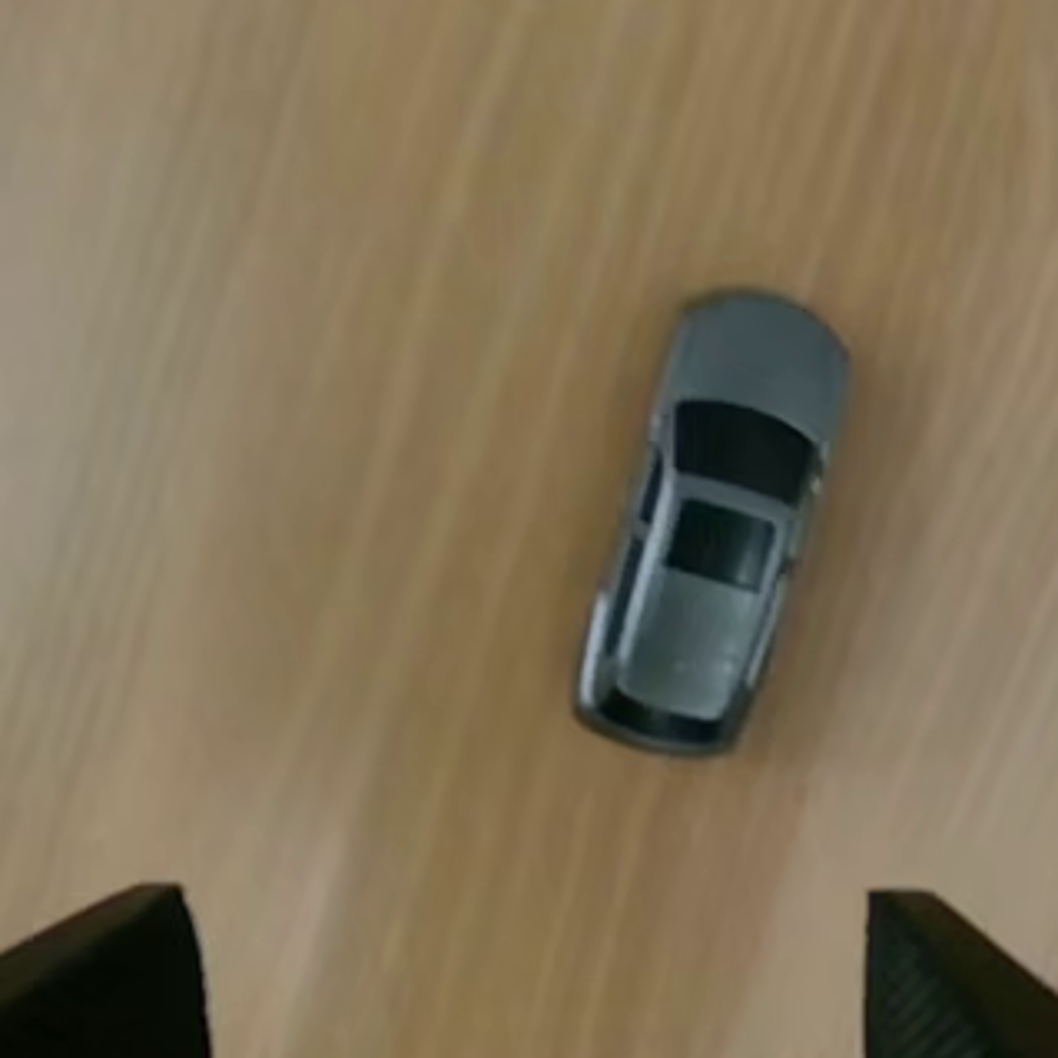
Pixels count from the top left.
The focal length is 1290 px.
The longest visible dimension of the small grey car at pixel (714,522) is 68 mm.
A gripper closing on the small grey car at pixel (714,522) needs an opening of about 25 mm.
